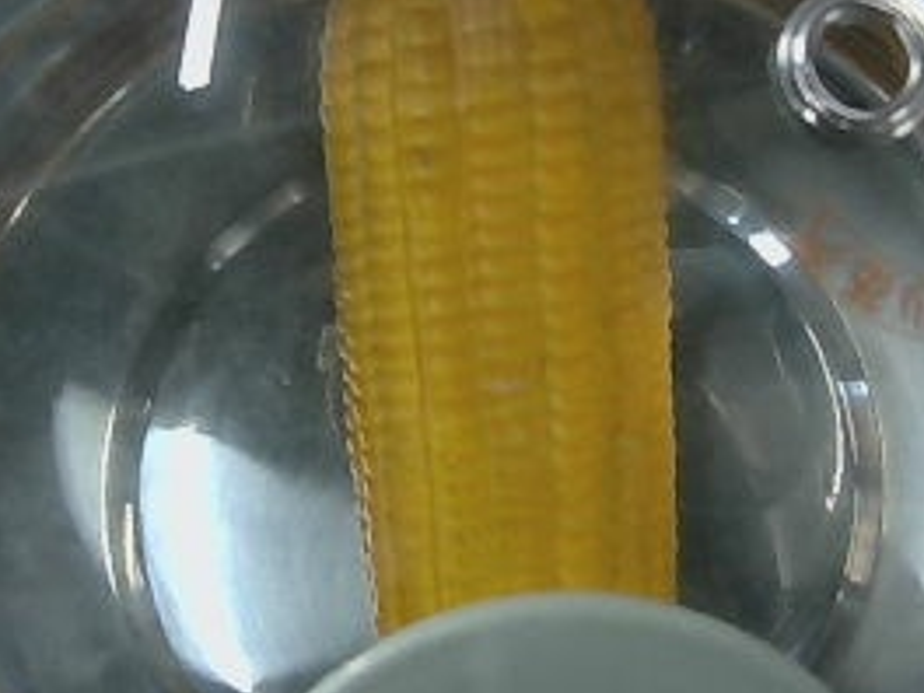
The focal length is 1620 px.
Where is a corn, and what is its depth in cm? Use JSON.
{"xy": [491, 64], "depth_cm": 21.6}
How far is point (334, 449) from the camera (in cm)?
28.9
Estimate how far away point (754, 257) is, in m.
0.28
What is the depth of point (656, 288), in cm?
23.2
